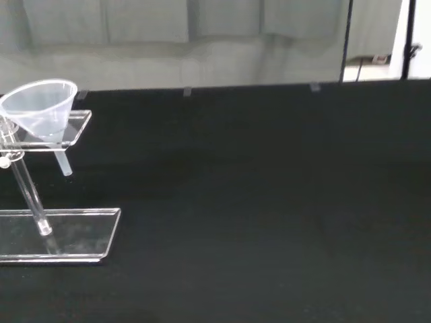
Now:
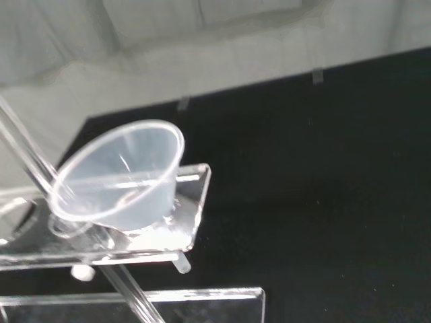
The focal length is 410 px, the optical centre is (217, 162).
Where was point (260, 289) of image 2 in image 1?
[118, 209]
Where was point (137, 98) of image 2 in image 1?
hidden
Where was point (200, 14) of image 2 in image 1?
[107, 31]
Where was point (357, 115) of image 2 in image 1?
[205, 118]
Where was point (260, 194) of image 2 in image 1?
[129, 159]
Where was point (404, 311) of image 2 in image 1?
[199, 221]
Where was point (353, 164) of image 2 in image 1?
[194, 146]
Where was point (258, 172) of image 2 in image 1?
[131, 146]
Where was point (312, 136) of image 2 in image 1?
[173, 128]
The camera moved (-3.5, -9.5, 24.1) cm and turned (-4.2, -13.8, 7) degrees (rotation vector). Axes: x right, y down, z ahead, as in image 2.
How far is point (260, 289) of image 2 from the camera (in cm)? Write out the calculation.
In image 1: (118, 209)
Lens distortion: small
Without the rotation = (118, 209) rotated by (4.2, 13.8, -7) degrees = (223, 183)
Parallax in y = 183 − 289 = -106 px
Pixels from centre = 183 − 162 = 21 px
Depth = (focal length × move down − pixels from centre × move ahead) / parallax = (410 × (-9.5) − 21 × 24.1) / (-106) = (-3895 − 506.1) / (-106) = -4401.1 / (-106) = 41.5 cm
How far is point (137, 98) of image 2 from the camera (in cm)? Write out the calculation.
In image 1: hidden, so can't triangulate
Estimated depth ≈ 124.3 cm
